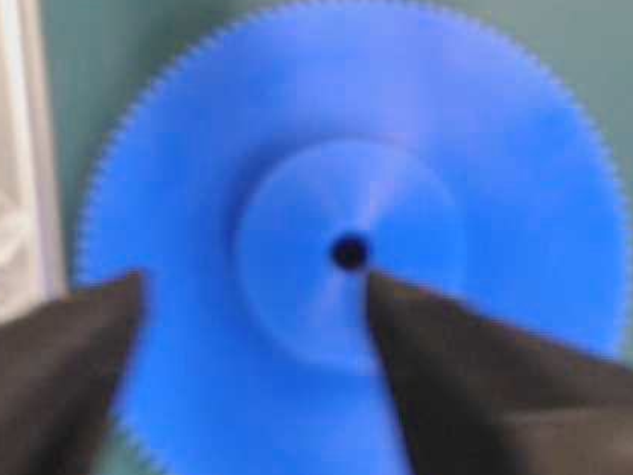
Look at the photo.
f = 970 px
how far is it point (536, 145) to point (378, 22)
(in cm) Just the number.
5.4

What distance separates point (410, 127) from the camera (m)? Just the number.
0.261

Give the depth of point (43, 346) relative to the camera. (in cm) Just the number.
12.6

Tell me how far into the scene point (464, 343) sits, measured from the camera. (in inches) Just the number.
5.3

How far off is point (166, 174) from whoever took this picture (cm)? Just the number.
25.9

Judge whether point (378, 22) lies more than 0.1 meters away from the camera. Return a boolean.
true

